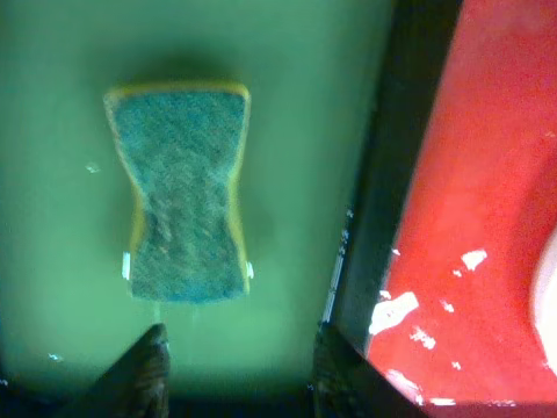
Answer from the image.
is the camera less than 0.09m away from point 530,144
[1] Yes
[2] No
2
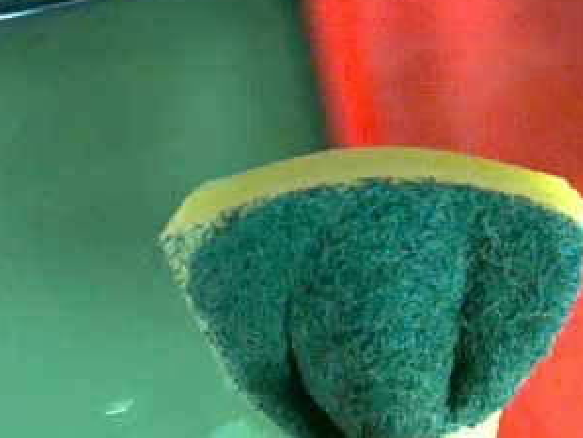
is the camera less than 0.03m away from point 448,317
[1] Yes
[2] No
2
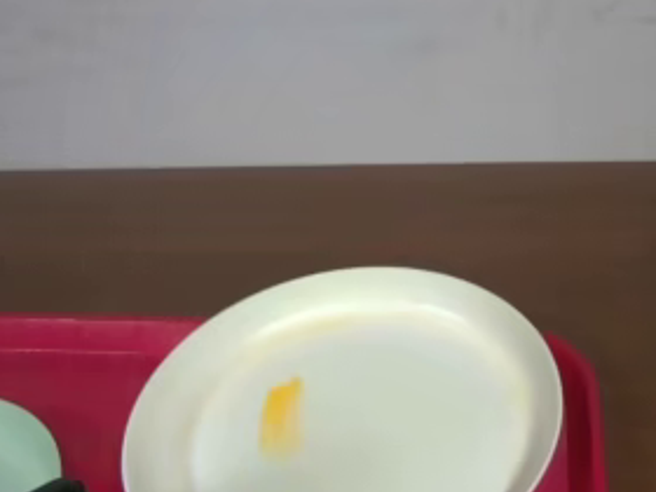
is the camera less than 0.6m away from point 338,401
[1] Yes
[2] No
1
